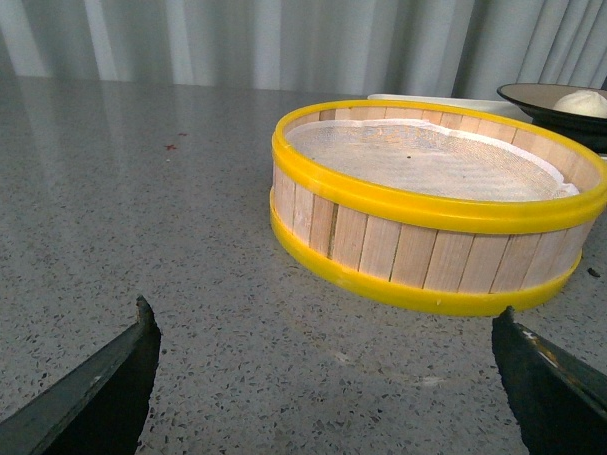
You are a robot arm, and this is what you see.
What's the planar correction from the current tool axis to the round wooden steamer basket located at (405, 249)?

Right by 0.052 m, down by 0.035 m.

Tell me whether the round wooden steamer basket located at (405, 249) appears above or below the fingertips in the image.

Above.

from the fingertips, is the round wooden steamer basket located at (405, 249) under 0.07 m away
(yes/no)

No.

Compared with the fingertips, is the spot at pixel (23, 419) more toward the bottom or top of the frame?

Bottom.

